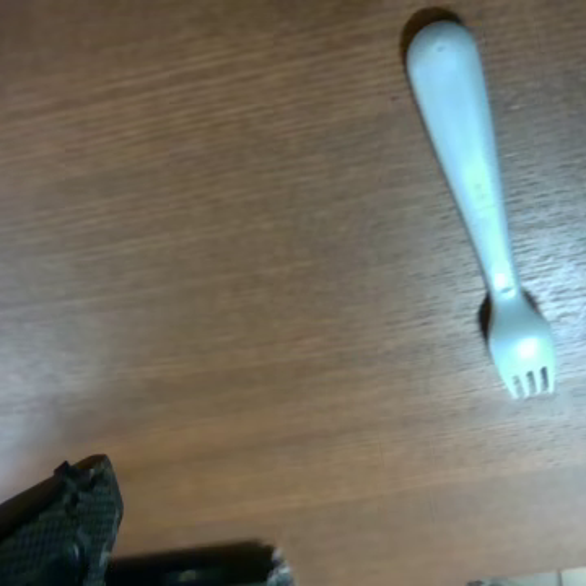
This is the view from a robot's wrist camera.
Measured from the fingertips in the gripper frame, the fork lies 2.1 cm to the right, 6.7 cm up and 10.2 cm forward.
